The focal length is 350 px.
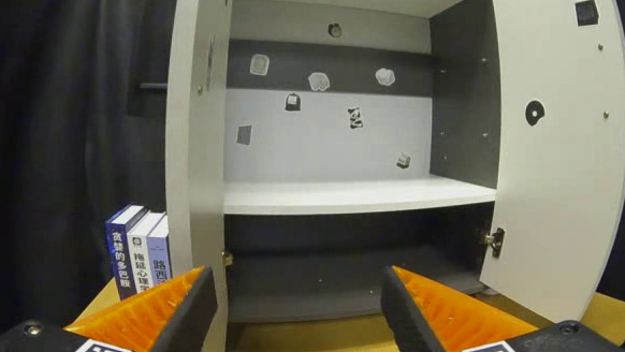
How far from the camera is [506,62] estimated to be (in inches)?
18.86

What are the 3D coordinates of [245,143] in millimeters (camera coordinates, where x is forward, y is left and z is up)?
(719, 143, 77)

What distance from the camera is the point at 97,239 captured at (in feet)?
2.582

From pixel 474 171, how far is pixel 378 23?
0.438 meters

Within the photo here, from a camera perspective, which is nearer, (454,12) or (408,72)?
(454,12)

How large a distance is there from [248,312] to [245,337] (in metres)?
0.080

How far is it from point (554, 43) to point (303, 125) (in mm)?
528

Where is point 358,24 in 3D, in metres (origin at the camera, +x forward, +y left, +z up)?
(0.708, -0.108, 0.390)

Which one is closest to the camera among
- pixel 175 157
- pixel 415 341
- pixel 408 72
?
pixel 415 341

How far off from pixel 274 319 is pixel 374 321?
23.1 centimetres

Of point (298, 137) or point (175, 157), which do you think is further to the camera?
point (298, 137)

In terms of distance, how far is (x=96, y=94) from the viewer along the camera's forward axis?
736 mm

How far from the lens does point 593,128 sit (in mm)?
328

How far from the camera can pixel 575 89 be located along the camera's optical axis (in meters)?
0.348

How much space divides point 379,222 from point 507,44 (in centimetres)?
54.2

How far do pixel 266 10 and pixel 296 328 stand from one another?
2.490 feet

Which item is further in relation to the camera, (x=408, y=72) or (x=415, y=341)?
(x=408, y=72)

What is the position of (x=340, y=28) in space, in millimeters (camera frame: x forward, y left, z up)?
(703, -67, 374)

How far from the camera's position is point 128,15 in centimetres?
72.3

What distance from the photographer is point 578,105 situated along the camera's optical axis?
347 mm

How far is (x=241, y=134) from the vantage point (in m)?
0.713

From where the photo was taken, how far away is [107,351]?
0.071m

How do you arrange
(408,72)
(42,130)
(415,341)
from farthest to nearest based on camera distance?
(408,72), (42,130), (415,341)
